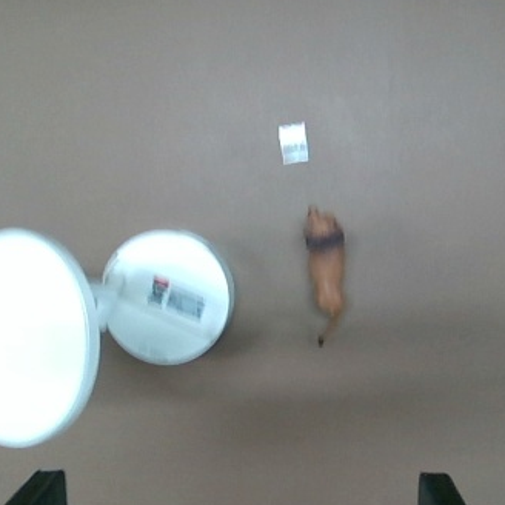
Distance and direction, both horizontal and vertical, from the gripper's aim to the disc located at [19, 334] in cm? You'd go 13.4 cm left and 0.8 cm up.
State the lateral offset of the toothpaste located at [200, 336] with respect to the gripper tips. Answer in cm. I don't see any toothpaste in this image.
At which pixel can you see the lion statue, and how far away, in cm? [325, 273], 50.9 cm
